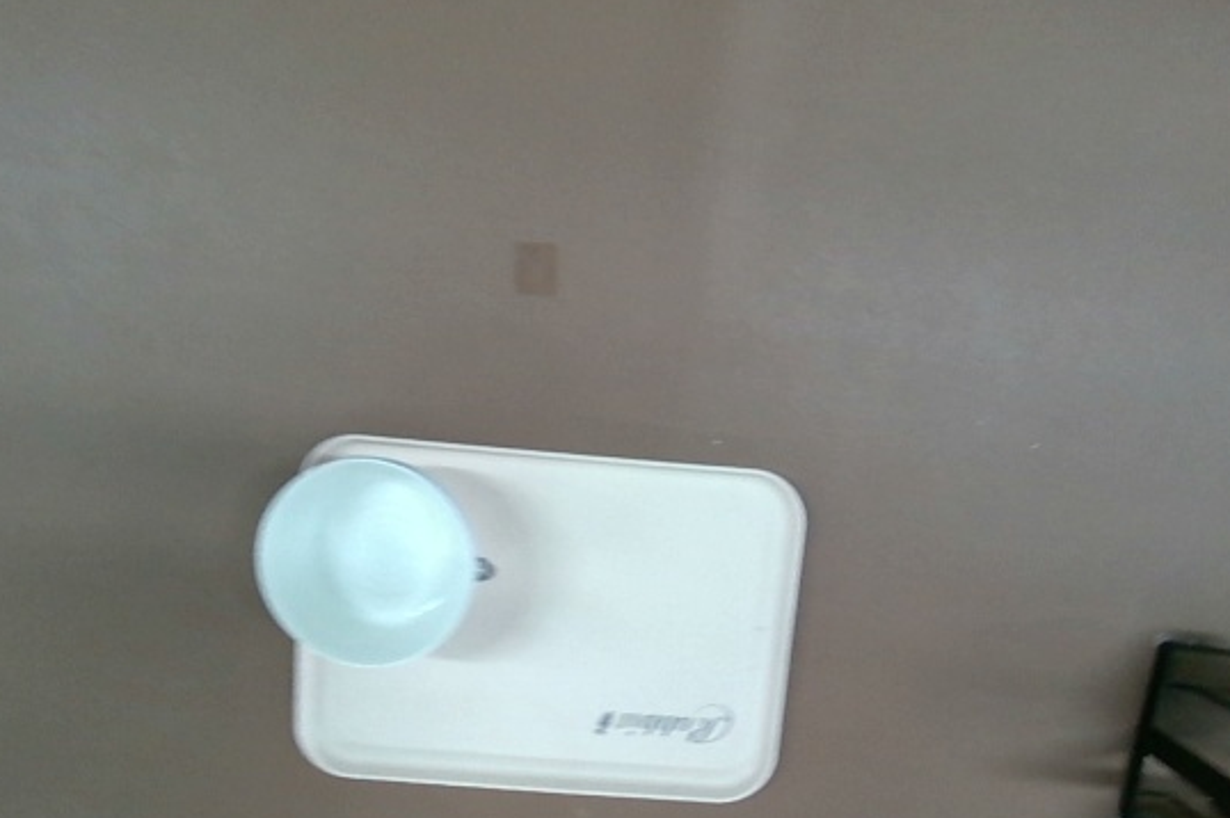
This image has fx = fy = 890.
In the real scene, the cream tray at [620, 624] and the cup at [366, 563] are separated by 0.16 metres, point to point.
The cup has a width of 0.12 metres.
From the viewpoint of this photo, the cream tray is 0.56 metres away.
